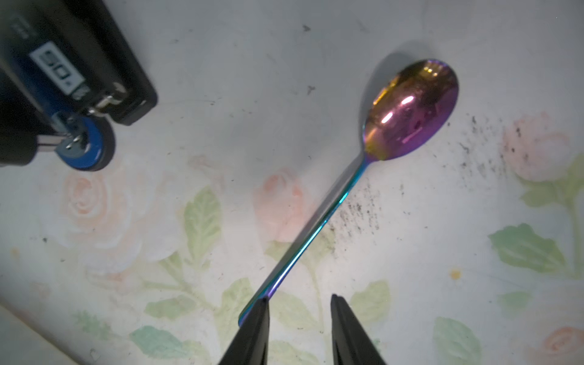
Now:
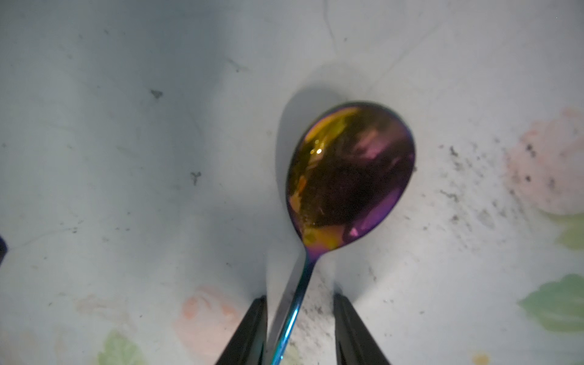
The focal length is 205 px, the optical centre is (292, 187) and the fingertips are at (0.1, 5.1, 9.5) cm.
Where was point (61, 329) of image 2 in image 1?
[168, 175]
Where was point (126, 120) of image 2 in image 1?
[280, 39]
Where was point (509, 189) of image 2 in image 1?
[501, 154]
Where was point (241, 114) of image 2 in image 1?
[353, 57]
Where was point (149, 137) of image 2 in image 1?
[290, 54]
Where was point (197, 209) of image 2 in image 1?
[302, 112]
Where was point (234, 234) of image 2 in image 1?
[320, 136]
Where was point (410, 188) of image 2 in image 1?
[442, 133]
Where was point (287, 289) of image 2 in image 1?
[340, 180]
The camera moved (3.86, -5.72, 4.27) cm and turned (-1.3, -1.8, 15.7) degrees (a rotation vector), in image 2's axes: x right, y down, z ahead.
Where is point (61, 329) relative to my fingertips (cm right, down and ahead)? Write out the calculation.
Same point in image 1: (168, 175)
Lens distortion: small, but non-square pixels can throw off triangulation
Estimated depth: about 10.9 cm
Right of the camera: about -12.4 cm
Down from the camera: about 7.1 cm
From the fingertips = (right, down, depth) - fingertips = (-12.4, 7.1, 10.9) - (0.1, 5.1, 9.5) = (-12.5, 2.0, 1.4) cm
Between the fingers? no
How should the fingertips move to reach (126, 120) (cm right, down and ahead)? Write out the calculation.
Same point in image 1: (280, 39)
Lens distortion: small
Corrected for the turn = (280, 39) rotated by (1.3, 1.8, -15.7) degrees = (246, 41)
Disparity in x = 246 - 126 = 120 px
Pixels from centre = 246 - 292 = -46 px
Depth = (focal length * move right - pixels from centre * move ahead) / disparity = (205 * 3.86 - (-46) * 4.27) / 120 = (791.3 - (-196.42)) / 120 = 987.72 / 120 = 8.2 cm
Right of the camera: about -6.7 cm
Down from the camera: about -2.5 cm
From the fingertips = (right, down, depth) - fingertips = (-6.7, -2.5, 8.2) - (0.1, 5.1, 9.5) = (-6.8, -7.6, -1.3) cm
Between the fingers? no
